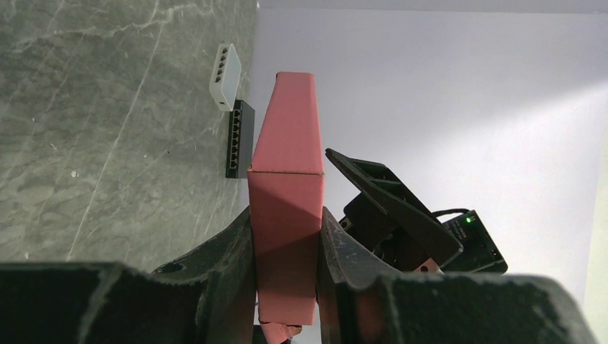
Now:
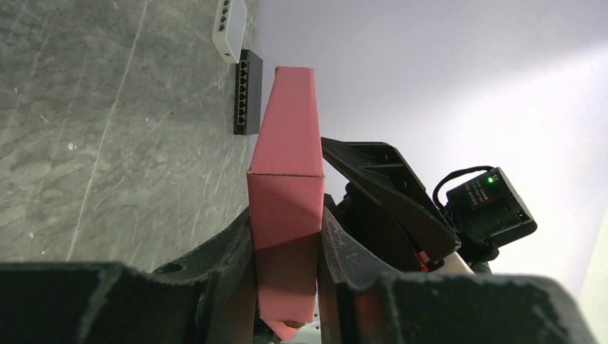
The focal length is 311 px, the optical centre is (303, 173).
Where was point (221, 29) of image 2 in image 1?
[217, 80]
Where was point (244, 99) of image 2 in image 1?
[236, 145]
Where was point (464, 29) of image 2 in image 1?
[438, 84]
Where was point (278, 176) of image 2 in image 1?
moved
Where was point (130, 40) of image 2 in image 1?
[136, 85]
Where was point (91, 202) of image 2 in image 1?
[86, 229]
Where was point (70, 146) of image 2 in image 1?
[73, 174]
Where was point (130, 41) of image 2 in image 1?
[136, 86]
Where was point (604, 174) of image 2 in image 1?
[581, 215]
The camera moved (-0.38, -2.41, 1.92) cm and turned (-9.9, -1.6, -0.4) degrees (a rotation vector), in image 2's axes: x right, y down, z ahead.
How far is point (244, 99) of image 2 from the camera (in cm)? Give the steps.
In image 1: (236, 145)
Lens distortion: small
With the camera's turn undone = (236, 145) rotated by (9.9, 1.6, 0.4) degrees = (244, 89)
Parallax in y = 89 - 99 = -10 px
Pixels from centre = 89 - 173 = -84 px
Depth = (focal length * move down - pixels from centre * move ahead) / parallax = (311 * (-2.41) - (-84) * 1.92) / (-10) = (-749.51 - (-161.28)) / (-10) = -588.23 / (-10) = 58.8 cm
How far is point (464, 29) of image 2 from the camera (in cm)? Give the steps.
In image 1: (438, 84)
Lens distortion: small
With the camera's turn undone = (438, 84) rotated by (9.9, 1.6, 0.4) degrees = (459, 22)
Parallax in y = 22 - 29 = -7 px, too small to triangulate
Depth: about 69.9 cm
